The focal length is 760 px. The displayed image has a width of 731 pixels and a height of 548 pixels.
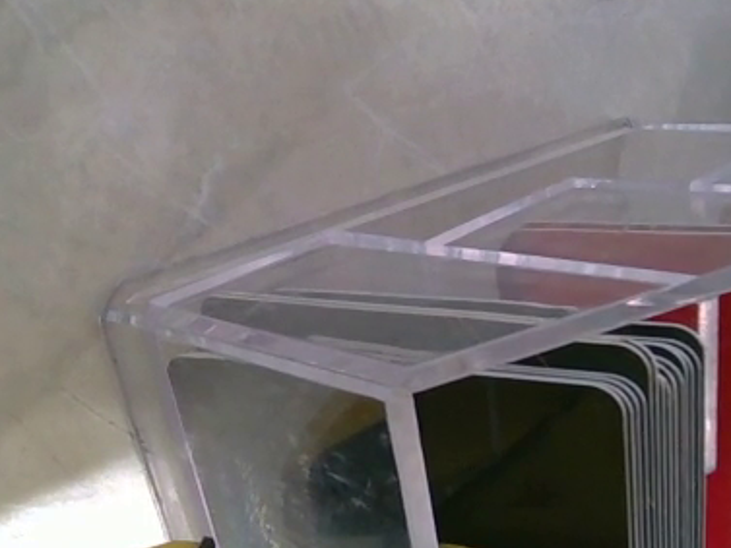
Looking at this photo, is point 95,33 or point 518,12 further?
point 518,12

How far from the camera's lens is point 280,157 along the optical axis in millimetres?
107

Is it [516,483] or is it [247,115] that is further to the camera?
[247,115]

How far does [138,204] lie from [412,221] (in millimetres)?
39

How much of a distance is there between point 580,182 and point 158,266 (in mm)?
65

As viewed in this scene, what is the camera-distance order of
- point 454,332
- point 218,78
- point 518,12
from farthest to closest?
point 518,12 > point 218,78 > point 454,332

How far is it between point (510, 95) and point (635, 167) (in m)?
0.023

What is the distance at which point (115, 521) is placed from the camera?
0.350 ft

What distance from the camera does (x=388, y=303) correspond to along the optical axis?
8.7cm

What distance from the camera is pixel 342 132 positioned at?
0.110 meters

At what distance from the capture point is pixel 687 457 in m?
0.081

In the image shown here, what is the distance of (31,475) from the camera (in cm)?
9.9

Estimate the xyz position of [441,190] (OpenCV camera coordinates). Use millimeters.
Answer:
(12, -13, 121)

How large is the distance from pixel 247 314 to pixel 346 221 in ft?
0.097

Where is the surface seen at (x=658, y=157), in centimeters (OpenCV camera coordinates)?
(4.7, -1.9, 12.7)

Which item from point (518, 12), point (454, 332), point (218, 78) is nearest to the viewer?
point (454, 332)

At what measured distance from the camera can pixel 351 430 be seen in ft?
0.253

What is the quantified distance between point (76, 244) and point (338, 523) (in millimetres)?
48

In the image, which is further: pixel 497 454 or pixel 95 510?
pixel 95 510

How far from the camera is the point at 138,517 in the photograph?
10.8cm

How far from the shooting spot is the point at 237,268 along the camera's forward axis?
0.345 ft

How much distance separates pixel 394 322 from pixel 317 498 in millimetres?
22

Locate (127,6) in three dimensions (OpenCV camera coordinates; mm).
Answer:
(-29, -33, 92)
